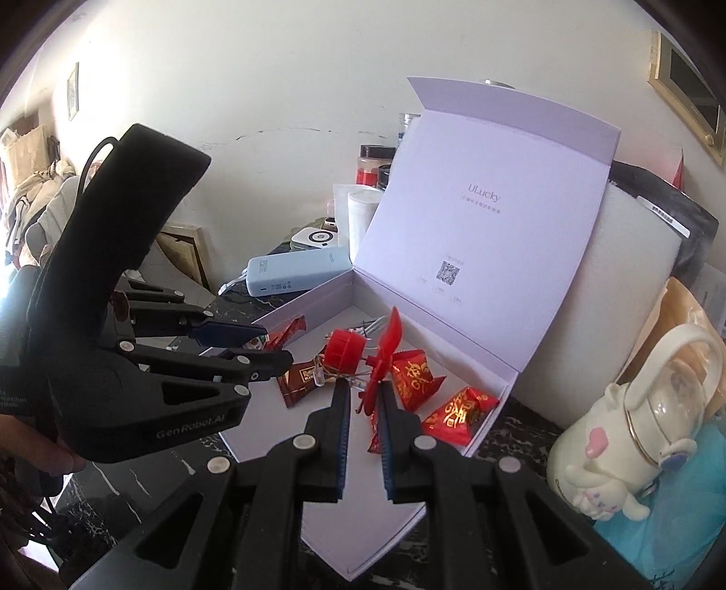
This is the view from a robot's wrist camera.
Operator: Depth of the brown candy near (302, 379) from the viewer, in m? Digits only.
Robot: 0.266
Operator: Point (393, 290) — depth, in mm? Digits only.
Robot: 303
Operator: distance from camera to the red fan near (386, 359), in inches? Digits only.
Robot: 4.3
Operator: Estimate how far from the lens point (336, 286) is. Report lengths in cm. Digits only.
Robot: 32.6
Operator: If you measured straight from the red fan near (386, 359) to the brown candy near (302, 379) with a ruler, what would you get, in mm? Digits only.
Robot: 176
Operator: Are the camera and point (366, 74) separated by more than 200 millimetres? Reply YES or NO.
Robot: YES
